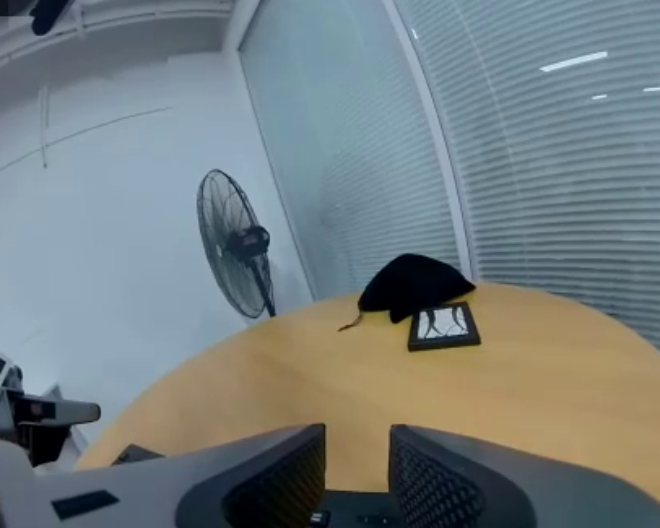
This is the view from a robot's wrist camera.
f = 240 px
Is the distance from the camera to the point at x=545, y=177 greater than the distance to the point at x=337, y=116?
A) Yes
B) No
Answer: B
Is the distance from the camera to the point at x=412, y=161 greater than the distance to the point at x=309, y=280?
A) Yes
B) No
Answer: B
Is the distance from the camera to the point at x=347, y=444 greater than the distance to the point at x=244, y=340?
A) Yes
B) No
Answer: B
